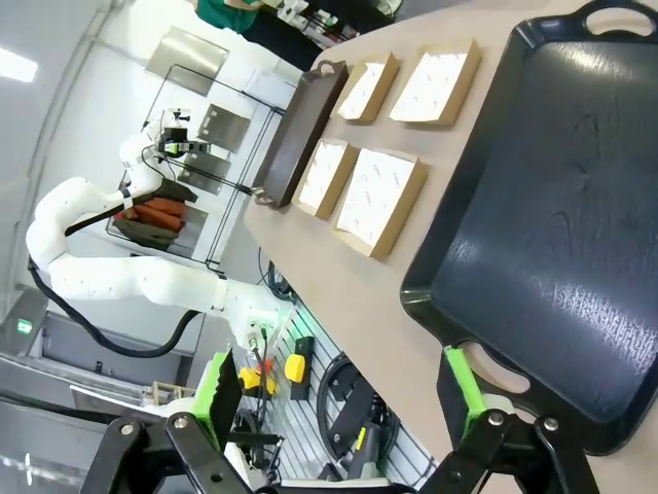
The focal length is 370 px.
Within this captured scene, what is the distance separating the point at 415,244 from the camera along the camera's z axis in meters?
0.460

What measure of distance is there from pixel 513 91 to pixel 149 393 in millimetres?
3761

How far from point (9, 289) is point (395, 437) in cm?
441.4

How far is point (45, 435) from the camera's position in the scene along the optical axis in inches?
87.38

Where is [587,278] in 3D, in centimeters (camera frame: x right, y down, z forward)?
(21.2, 1.9, 25.7)

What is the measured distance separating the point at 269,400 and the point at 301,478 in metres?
0.256

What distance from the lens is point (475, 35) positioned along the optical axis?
466 millimetres

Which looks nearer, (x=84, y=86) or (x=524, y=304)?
(x=524, y=304)

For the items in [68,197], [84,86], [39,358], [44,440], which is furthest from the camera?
[39,358]

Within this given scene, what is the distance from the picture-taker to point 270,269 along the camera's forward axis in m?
1.061

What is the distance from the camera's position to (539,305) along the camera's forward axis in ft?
0.954

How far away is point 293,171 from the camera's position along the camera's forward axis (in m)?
0.820

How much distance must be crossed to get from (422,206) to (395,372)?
0.210 m

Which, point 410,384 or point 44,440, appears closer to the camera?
point 410,384

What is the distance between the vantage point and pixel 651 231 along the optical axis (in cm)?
21.4

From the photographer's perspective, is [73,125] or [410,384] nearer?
[410,384]

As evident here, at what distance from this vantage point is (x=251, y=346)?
3.219 ft

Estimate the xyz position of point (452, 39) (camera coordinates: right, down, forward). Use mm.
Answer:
(198, -349, 512)

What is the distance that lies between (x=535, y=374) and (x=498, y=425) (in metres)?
0.226

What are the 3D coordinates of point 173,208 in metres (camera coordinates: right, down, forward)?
(-1.704, -0.512, 3.794)

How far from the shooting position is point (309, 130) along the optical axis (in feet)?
2.917

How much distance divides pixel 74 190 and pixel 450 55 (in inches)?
34.84

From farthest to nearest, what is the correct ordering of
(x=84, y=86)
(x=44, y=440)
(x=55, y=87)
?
1. (x=84, y=86)
2. (x=55, y=87)
3. (x=44, y=440)
